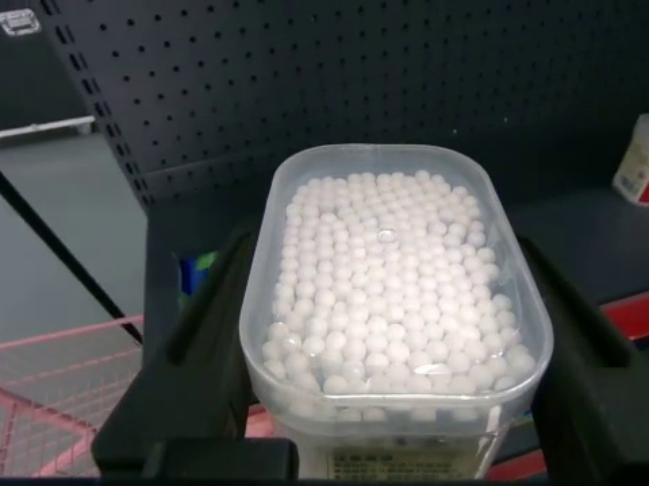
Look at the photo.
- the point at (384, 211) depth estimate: 0.124 meters.
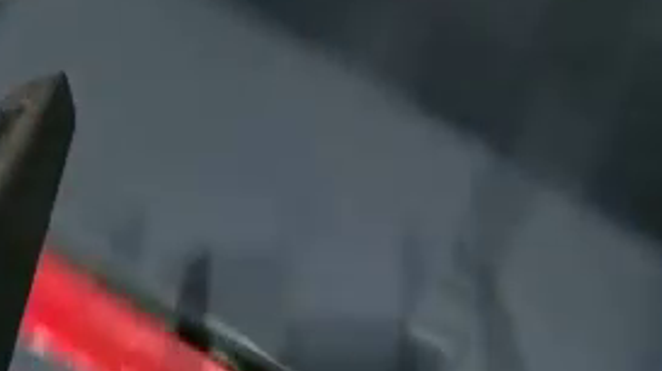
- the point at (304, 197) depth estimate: 0.315 meters.
